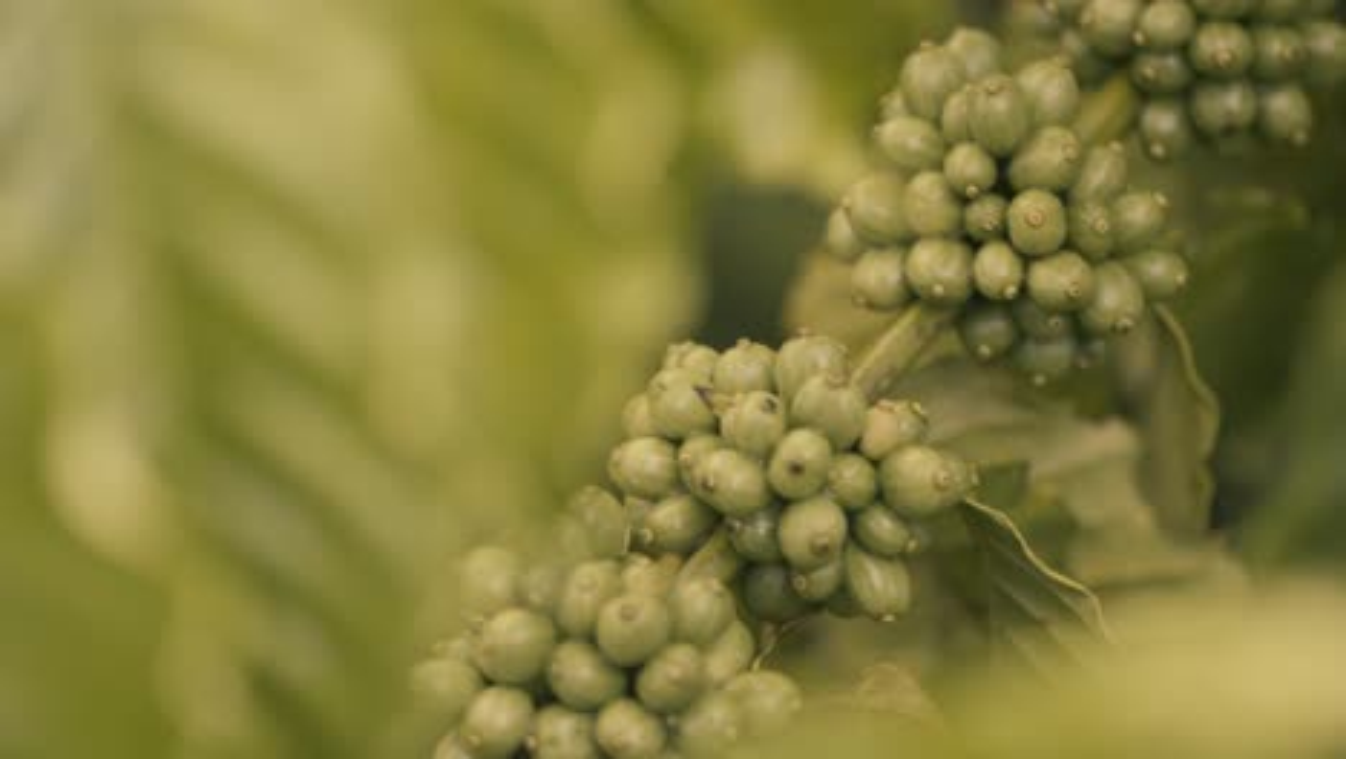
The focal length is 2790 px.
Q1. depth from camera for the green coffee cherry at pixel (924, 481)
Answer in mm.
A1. 382 millimetres

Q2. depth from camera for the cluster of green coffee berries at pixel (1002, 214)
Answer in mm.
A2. 412 millimetres

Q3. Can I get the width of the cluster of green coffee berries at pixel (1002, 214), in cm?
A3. 5.0 centimetres

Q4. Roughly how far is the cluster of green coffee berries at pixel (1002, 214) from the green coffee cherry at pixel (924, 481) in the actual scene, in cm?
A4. 5.1 centimetres

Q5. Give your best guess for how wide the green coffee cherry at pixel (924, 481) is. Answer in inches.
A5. 0.4 inches

